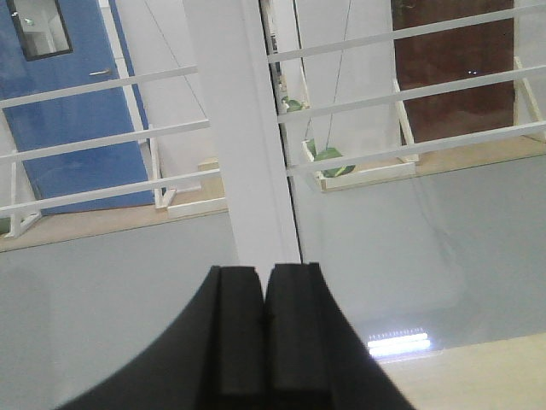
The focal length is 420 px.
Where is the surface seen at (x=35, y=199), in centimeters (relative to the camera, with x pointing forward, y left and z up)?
(56.3, 30.0, -1.2)

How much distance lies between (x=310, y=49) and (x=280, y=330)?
16.81 inches

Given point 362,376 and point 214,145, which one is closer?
point 362,376

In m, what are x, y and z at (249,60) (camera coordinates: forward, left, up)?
(0.459, 0.016, 0.140)

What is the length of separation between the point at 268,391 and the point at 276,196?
1.432ft

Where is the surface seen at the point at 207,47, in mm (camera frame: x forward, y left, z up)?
(451, 60, 151)

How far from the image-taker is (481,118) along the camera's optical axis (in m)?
0.504

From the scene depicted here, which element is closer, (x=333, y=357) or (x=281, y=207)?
(x=333, y=357)

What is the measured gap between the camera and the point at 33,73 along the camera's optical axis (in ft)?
1.688

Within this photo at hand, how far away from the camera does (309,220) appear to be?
21.02 inches

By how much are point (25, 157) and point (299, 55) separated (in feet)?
1.184

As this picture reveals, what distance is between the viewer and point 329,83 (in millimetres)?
486

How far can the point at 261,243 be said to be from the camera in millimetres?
529

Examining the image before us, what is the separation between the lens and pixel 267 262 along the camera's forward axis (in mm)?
543

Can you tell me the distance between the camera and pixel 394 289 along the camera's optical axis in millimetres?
585

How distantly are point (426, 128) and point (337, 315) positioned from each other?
460mm

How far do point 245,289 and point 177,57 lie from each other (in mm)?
486

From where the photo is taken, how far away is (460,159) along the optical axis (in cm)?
52.4

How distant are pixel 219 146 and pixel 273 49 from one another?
0.122 meters

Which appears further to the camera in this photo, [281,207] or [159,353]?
[281,207]

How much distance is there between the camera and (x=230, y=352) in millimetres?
82
